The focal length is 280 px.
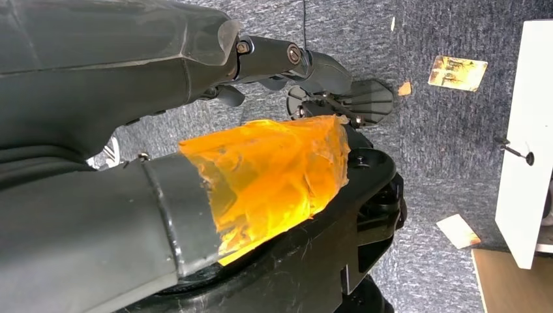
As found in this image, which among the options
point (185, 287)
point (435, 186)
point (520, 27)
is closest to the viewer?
point (185, 287)

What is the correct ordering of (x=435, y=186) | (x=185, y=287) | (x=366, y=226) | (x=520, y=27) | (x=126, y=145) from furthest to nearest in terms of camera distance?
(x=126, y=145)
(x=435, y=186)
(x=520, y=27)
(x=366, y=226)
(x=185, y=287)

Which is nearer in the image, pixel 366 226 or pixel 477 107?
pixel 366 226

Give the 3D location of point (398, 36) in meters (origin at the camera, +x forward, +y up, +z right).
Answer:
(0.559, 0.243, 0.243)

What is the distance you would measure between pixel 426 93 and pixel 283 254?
0.55m

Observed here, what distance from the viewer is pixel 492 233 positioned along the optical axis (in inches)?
25.71

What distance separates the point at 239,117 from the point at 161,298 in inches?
25.25

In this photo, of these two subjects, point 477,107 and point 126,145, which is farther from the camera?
point 126,145

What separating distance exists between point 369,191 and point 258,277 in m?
0.12

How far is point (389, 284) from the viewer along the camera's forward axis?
0.84 m

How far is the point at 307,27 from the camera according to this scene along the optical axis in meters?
0.62

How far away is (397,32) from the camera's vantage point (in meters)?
0.56

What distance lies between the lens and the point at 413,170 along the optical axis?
2.165ft

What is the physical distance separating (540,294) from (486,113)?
0.37 m

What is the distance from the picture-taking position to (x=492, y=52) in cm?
51.2

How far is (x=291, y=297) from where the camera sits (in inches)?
7.37

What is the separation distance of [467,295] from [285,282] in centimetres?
81.1

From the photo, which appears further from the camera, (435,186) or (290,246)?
(435,186)

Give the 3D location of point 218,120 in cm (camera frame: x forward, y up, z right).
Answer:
(79.1, 10.7, -16.2)

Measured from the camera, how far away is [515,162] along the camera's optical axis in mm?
521

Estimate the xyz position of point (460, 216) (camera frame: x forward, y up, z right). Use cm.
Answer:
(66.5, -13.7, 43.4)

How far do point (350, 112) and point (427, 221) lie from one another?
344 millimetres

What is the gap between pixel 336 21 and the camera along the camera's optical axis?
1.939 feet
